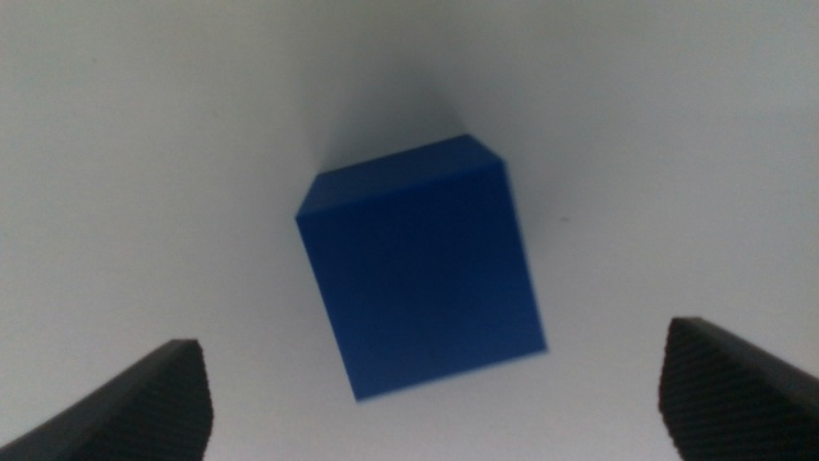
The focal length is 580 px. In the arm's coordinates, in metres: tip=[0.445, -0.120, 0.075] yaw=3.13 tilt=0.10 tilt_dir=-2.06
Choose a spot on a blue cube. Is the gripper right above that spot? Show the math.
Blue cube: pixel (422, 278)
Where the gripper would land: (425, 321)
Error right in the picture ≈ 0.000 m
Error up in the picture ≈ 0.011 m
Picture right, in the arm's axes = (cos(yaw), sin(yaw)) = (cos(3.13), sin(3.13)) = (-1.000, 0.012)
Picture up, in the arm's axes = (-sin(yaw), cos(yaw)) = (-0.012, -1.000)
Move = error right × picture right + error up × picture up = 0.000 × (-1.000, 0.012) + 0.011 × (-0.012, -1.000) = (0.000, -0.011) m
Target = tip + move = (0.445, -0.120) + (0.000, -0.011) = (0.445, -0.131) m
Distance to move = √(0.000² + (-0.011)²) = 0.011 m
Lined up (within 0.02 m)? 0.011 < 0.02, so yes
